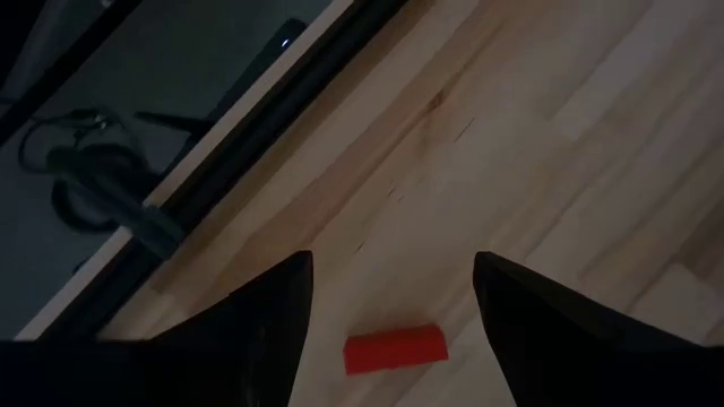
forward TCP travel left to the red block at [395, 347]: 78 millimeters
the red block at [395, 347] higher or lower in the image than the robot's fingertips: lower
